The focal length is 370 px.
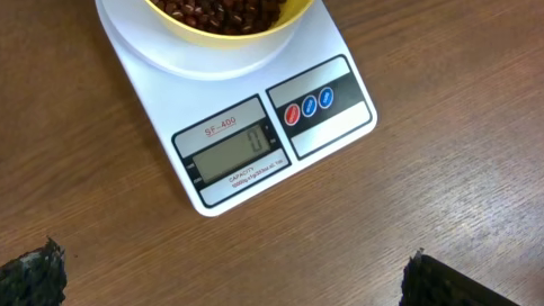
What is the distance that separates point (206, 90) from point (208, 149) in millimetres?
40

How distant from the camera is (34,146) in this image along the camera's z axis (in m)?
0.24

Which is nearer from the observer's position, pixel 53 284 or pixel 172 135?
pixel 53 284

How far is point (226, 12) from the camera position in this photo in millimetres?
223

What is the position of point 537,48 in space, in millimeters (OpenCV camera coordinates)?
(239, -95, 347)

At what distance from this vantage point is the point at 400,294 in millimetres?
289

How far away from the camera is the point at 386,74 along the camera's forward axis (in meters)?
0.31

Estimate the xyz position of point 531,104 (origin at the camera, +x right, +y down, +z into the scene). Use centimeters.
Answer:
(22.7, -4.3, 33.8)

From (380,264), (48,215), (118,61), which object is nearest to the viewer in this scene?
(48,215)

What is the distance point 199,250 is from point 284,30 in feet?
0.53

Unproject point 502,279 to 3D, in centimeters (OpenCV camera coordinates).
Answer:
(18.5, 10.2, 31.2)

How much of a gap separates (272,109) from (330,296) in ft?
0.47

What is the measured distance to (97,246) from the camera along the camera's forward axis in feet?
0.79

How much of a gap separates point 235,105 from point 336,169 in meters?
0.09

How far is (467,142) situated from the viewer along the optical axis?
1.045 feet

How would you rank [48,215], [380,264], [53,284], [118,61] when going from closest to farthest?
[53,284]
[48,215]
[118,61]
[380,264]

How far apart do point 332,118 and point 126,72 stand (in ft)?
0.49

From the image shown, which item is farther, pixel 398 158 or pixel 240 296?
pixel 398 158

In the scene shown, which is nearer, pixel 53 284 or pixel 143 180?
pixel 53 284

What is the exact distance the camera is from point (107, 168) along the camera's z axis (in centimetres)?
24.6

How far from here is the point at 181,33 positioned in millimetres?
193

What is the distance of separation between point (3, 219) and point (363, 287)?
257mm

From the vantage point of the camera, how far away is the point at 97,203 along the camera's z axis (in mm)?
242
